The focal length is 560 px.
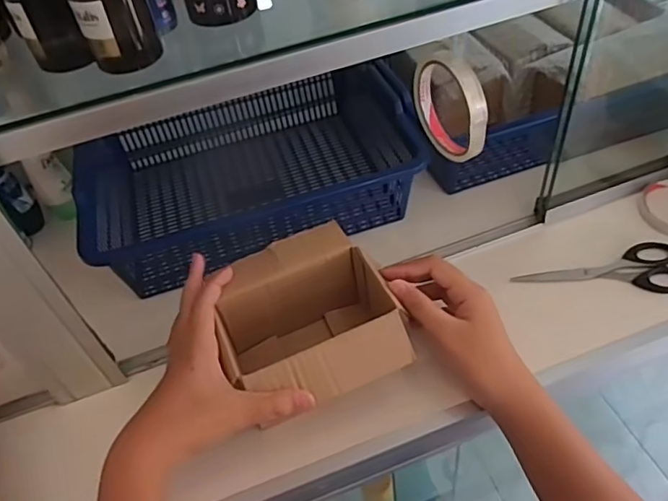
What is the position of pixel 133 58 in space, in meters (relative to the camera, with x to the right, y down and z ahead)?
(-0.135, -0.129, 0.373)

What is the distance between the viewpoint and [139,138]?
70.5 cm

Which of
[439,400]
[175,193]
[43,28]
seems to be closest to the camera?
[43,28]

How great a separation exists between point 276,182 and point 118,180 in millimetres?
201

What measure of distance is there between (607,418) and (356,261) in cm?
128.0

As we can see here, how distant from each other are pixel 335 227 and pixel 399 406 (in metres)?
0.165

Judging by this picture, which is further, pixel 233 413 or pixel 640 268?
pixel 640 268

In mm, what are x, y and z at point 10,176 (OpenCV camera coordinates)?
(-358, -82, 614)

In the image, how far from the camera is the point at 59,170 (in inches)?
24.72

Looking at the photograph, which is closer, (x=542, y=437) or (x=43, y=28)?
(x=43, y=28)

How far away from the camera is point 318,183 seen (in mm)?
656

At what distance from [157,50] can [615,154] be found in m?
0.488

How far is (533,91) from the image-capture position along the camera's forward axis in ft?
2.168

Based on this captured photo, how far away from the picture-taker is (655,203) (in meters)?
0.572

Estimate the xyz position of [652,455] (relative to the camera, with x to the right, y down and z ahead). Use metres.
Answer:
(0.791, 0.510, 1.379)

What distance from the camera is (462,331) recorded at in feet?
1.387

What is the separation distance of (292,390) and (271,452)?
0.102 metres

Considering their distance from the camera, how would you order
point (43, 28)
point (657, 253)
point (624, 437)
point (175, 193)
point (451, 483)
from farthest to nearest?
point (624, 437) → point (451, 483) → point (175, 193) → point (657, 253) → point (43, 28)

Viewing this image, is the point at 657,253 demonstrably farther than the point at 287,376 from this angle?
Yes

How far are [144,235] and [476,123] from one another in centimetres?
38.9

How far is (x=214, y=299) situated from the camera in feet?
1.476

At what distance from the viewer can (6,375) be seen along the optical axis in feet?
1.759

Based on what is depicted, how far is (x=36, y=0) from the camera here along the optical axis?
0.357m
